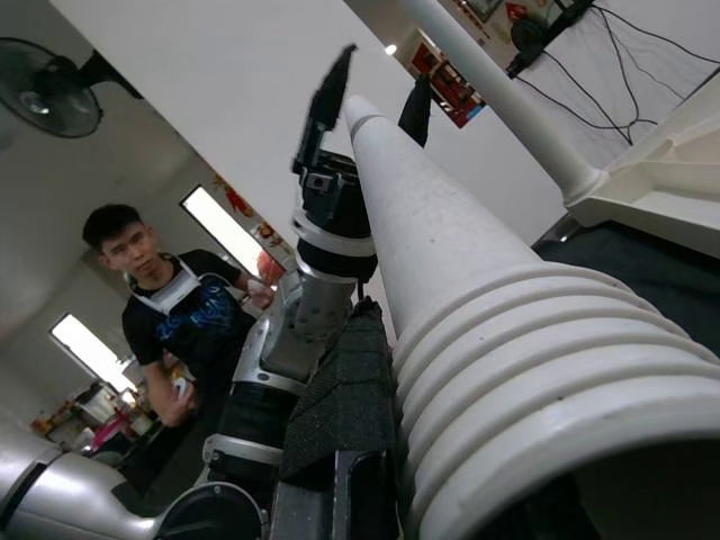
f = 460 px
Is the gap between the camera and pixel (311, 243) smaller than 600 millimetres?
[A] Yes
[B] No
[A] Yes
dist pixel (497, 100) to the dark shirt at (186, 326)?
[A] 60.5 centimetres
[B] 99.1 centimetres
[B] 99.1 centimetres
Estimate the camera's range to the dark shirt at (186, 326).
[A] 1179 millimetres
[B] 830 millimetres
[A] 1179 millimetres
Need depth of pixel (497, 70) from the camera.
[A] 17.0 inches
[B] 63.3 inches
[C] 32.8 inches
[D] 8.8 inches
[A] 17.0 inches
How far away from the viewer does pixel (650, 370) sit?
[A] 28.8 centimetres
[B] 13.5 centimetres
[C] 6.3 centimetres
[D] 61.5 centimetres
[C] 6.3 centimetres
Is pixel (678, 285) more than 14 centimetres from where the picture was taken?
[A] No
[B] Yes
[B] Yes
